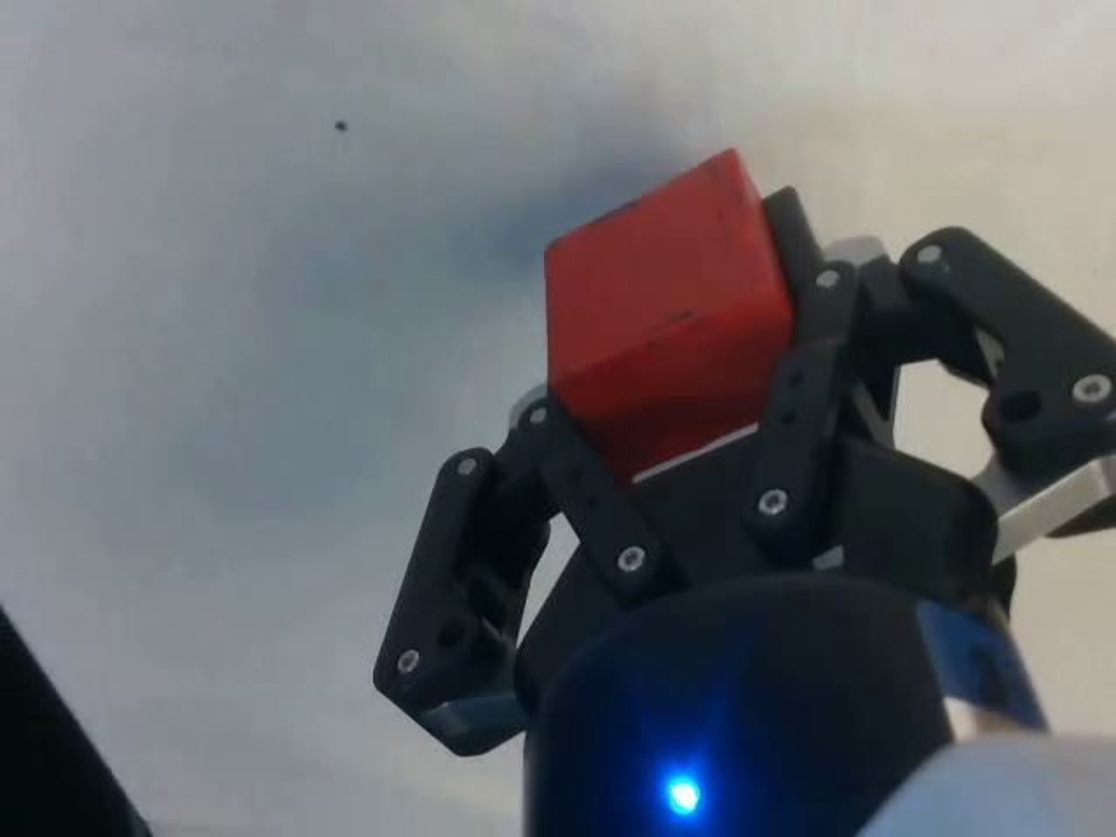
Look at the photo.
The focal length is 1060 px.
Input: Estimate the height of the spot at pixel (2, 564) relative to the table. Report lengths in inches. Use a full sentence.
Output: Relative to the table, the height of the spot at pixel (2, 564) is 0 inches.
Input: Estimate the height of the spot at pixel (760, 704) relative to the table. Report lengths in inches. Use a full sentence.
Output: Relative to the table, the height of the spot at pixel (760, 704) is 8 inches.
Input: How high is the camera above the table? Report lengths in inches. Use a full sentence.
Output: The camera is 10 inches above the table.
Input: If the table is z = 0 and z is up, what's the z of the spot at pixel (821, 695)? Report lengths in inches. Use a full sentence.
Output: Relative to the table, the height of the spot at pixel (821, 695) is 8 inches.
